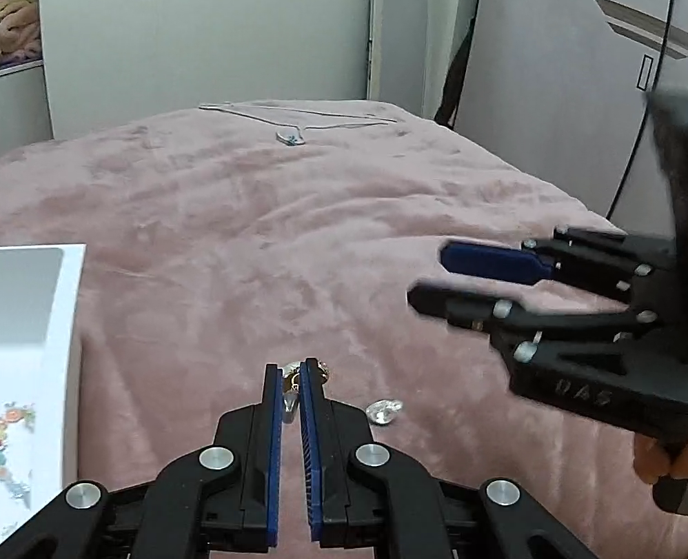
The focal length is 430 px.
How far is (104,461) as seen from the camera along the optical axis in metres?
0.23

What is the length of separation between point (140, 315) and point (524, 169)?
5.883 ft

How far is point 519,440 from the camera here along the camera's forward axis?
0.31 m

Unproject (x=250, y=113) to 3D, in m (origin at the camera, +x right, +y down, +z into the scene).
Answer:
(-0.169, -0.312, 0.738)

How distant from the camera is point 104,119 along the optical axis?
3.422ft

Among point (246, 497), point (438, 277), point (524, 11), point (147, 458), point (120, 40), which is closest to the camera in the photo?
point (246, 497)

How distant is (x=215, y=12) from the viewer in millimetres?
1082

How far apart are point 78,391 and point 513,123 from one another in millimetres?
1910

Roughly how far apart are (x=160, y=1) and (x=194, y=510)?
131.1 centimetres

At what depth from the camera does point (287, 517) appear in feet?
0.79

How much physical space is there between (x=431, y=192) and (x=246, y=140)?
0.30 m

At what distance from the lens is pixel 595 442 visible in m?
0.31

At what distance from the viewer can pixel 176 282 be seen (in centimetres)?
38.1

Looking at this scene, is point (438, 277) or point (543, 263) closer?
point (543, 263)

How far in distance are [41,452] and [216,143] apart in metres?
0.56

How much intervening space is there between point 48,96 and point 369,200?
0.99m

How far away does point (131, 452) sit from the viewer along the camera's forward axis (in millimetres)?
245

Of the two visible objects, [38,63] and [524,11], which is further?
[524,11]

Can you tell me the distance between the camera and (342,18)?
1.40 meters

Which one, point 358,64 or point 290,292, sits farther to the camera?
point 358,64

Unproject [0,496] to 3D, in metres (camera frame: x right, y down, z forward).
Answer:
(-0.214, 0.146, 0.179)

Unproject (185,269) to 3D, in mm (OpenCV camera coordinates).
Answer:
(-157, -10, 399)

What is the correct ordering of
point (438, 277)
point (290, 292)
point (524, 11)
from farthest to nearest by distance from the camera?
1. point (524, 11)
2. point (438, 277)
3. point (290, 292)
